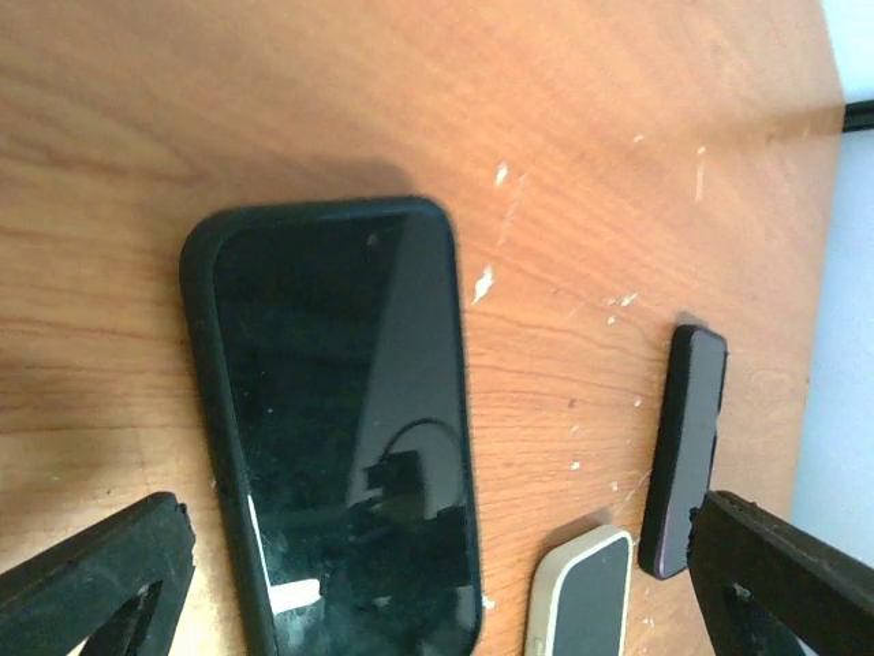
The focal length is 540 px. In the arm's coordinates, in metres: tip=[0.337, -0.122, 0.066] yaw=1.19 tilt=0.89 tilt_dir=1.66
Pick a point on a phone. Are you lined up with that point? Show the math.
Phone: at (322, 313)
Going straight down, the gripper lands at: (306, 471)
Gap right in the picture ≈ 0.004 m
Gap up in the picture ≈ 0.037 m
Picture right, in the arm's axes = (cos(yaw), sin(yaw)) = (cos(1.19), sin(1.19)) = (0.372, 0.928)
Picture up, in the arm's axes = (-sin(yaw), cos(yaw)) = (-0.928, 0.372)
Move = gap right × picture right + gap up × picture up = 0.004 × (0.372, 0.928) + 0.037 × (-0.928, 0.372) = (-0.033, 0.017) m
Goal = tip + move = (0.337, -0.122) + (-0.033, 0.017) = (0.304, -0.105) m
Distance to move = √((-0.033)² + 0.017²) = 0.037 m
Lined up (within 0.02 m)? 0.037 ≥ 0.02, so no
